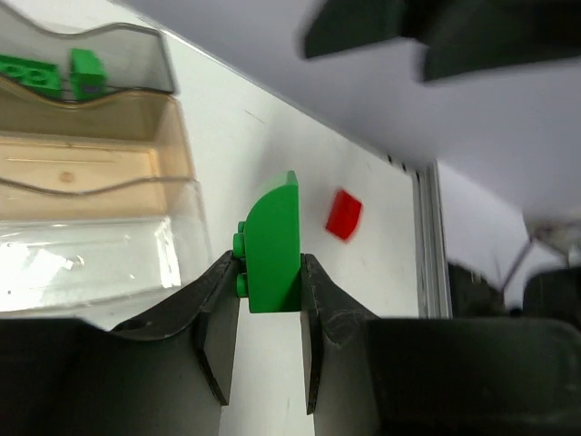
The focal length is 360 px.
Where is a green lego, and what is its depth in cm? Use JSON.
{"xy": [267, 240], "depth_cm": 12.5}
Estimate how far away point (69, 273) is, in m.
0.26
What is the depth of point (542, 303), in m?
0.35
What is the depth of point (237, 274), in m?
0.13
